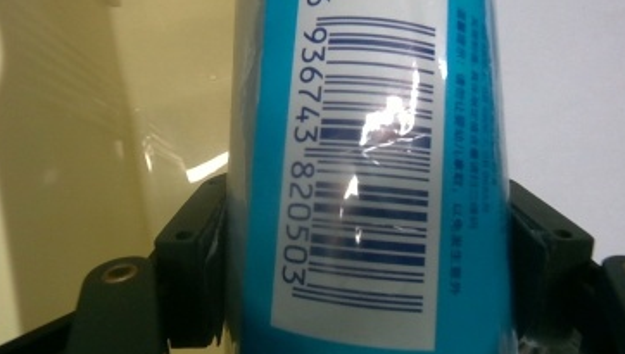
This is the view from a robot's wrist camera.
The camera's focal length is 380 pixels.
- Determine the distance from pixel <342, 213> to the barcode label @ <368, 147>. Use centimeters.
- About 1.2 cm.
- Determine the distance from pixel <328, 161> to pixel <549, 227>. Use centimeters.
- About 4.6 cm.
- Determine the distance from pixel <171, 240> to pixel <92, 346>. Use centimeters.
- About 2.2 cm.
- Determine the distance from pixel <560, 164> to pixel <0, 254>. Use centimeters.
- About 41.3 cm.
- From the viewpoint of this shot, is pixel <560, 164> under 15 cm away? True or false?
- False.
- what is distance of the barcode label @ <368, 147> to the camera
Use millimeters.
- About 65 mm.
